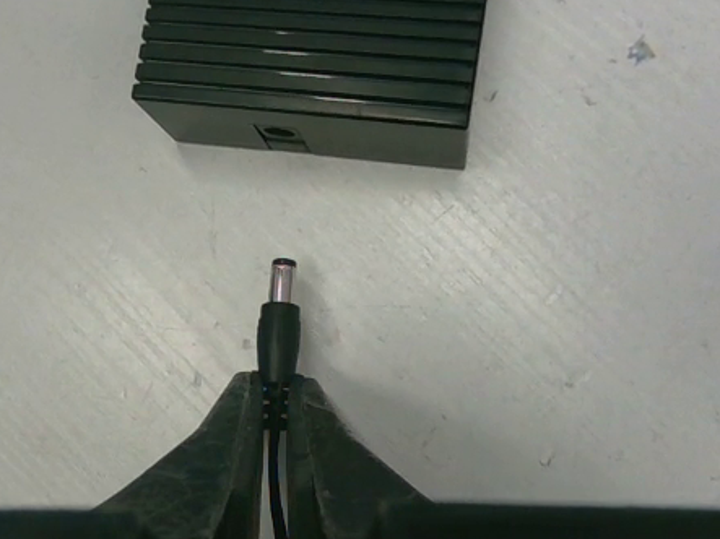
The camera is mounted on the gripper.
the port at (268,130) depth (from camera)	6 inches
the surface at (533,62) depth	6 inches
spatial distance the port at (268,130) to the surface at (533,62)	2 inches
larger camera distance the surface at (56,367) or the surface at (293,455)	the surface at (56,367)
